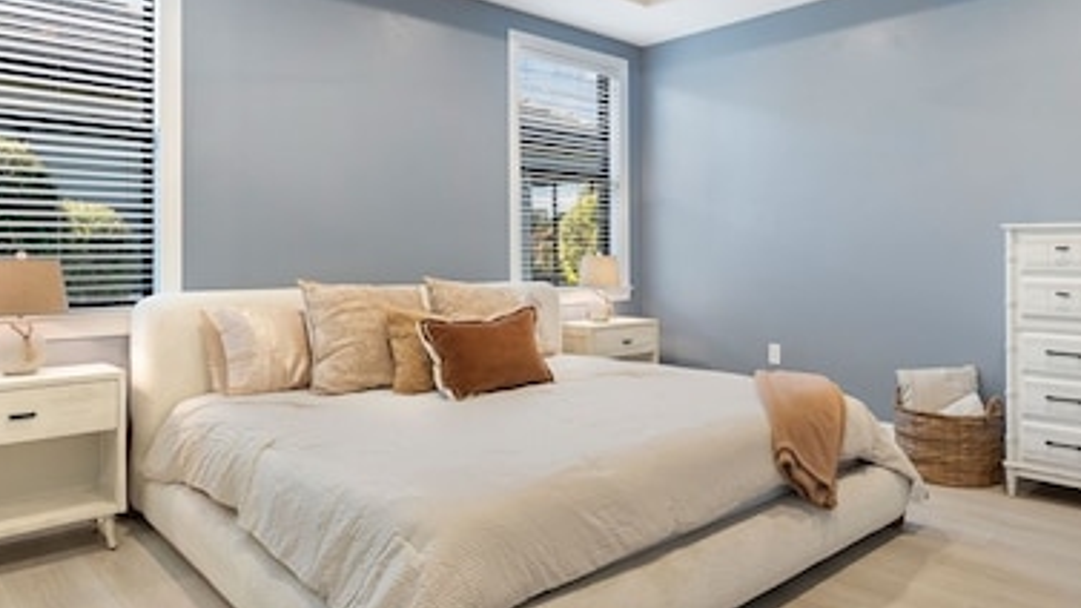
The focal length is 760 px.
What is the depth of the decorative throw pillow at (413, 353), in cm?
310.7
